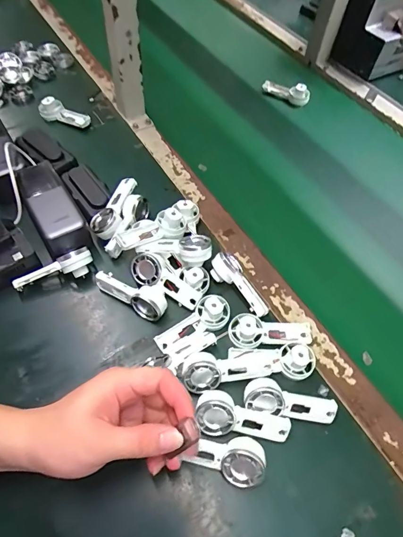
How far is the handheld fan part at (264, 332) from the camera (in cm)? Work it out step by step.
Edges: (227, 331), (311, 331)
Actual size ≈ 9.5 cm
Apparent size = 311 - 227 = 84 px
Focal length ≈ 360 px
Depth = focal length × actual size / apparent size = 360 × 9.5 / 84 = 40.7 cm
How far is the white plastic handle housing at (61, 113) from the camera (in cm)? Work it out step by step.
Edges: (40, 101), (88, 127)
Actual size ≈ 9.2 cm
Apparent size = √((88 - 40)² + (127 - 101)²) = 55 px
Depth = focal length × actual size / apparent size = 360 × 9.2 / 55 = 60.2 cm
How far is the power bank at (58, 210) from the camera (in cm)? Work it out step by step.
Edges: (30, 166), (74, 250)
Actual size ≈ 12.5 cm
Apparent size = √((74 - 30)² + (250 - 166)²) = 95 px
Depth = focal length × actual size / apparent size = 360 × 12.5 / 95 = 47.4 cm
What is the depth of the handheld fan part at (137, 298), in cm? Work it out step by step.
Edges: (98, 272), (163, 315)
Actual size ≈ 9.2 cm
Apparent size = √((163 - 98)² + (315 - 272)²) = 78 px
Depth = focal length × actual size / apparent size = 360 × 9.2 / 78 = 42.5 cm
